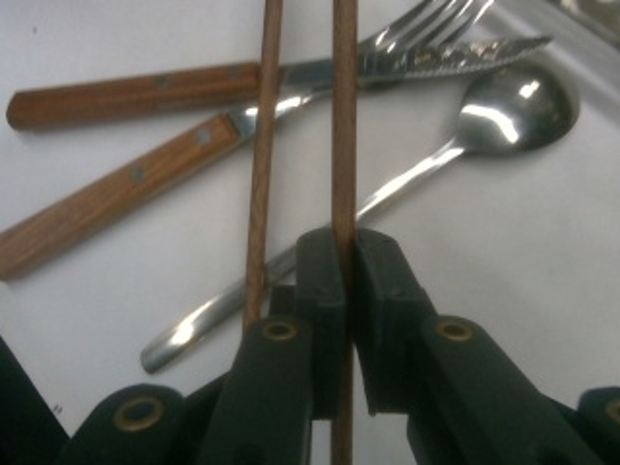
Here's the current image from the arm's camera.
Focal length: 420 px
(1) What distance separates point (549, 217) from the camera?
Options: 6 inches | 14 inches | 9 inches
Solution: 6 inches
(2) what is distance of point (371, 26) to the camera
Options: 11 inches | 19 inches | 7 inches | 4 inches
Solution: 7 inches
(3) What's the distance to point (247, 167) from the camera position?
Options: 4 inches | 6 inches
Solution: 6 inches
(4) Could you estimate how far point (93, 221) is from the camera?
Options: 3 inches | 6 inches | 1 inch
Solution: 6 inches
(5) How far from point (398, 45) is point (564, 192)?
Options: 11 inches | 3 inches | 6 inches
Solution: 3 inches
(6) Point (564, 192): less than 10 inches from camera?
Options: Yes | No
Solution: Yes
